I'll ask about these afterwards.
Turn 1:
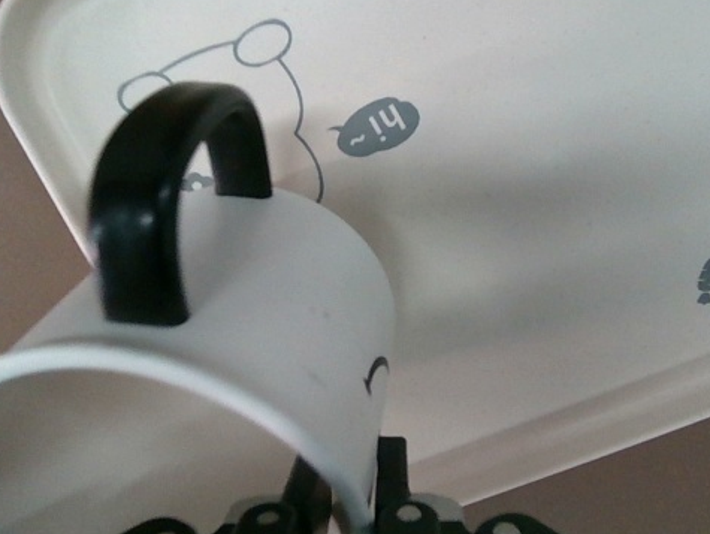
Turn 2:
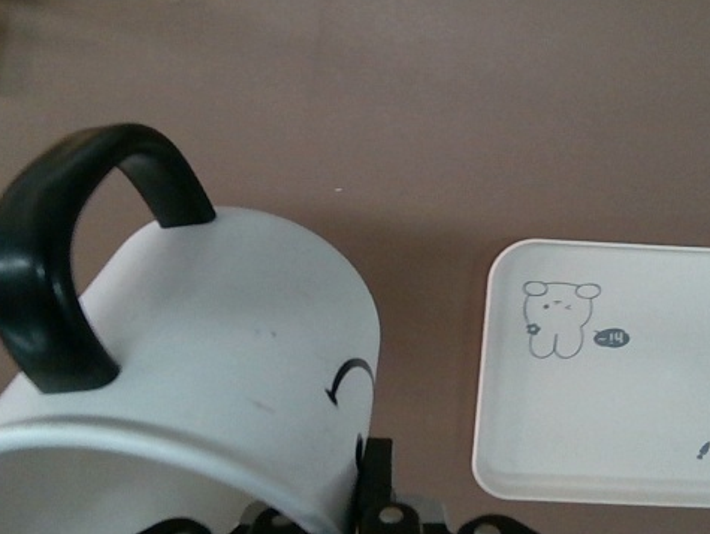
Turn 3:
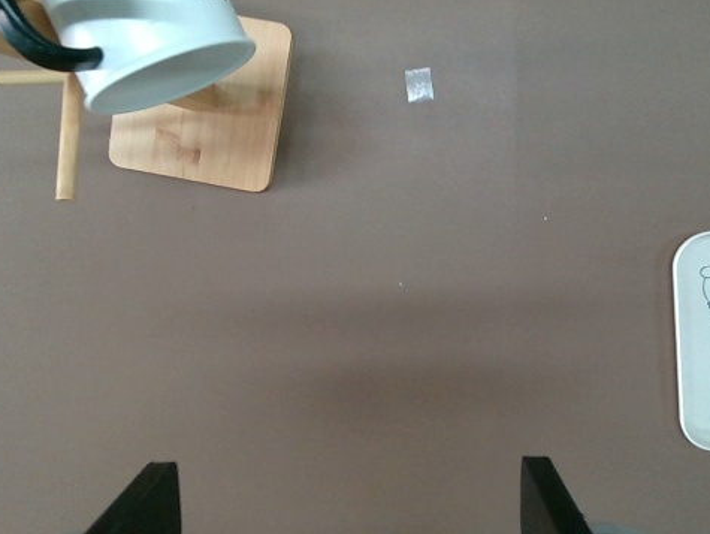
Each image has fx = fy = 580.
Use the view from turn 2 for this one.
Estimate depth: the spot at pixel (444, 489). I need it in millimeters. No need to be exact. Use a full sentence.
The spot at pixel (444, 489) lies at roughly 482 millimetres from the camera.
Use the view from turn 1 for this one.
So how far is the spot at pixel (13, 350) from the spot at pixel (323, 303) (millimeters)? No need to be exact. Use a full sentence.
The distance separating the spot at pixel (13, 350) and the spot at pixel (323, 303) is roughly 58 millimetres.
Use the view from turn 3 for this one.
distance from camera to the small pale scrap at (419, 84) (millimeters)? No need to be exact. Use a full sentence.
The photo places the small pale scrap at (419, 84) at a depth of 539 millimetres.
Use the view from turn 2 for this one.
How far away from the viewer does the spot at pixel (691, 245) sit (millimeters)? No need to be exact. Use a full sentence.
The spot at pixel (691, 245) is at a depth of 421 millimetres.
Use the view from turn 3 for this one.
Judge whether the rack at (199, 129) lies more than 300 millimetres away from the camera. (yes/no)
Yes.
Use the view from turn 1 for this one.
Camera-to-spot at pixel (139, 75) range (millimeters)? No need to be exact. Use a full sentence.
The range from the camera to the spot at pixel (139, 75) is 184 millimetres.
